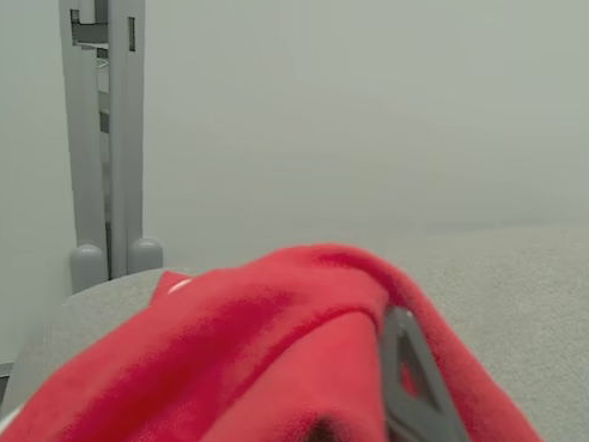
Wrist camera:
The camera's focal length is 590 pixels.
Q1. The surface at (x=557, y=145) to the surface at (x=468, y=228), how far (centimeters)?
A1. 21.6 centimeters

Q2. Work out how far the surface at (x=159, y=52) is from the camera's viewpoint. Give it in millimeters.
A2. 694 millimeters

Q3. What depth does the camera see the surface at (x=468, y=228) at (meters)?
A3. 1.028 meters

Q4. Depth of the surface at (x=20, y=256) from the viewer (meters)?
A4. 0.732 meters

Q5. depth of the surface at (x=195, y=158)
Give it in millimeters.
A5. 769 millimeters

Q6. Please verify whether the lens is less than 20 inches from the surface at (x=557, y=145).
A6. no

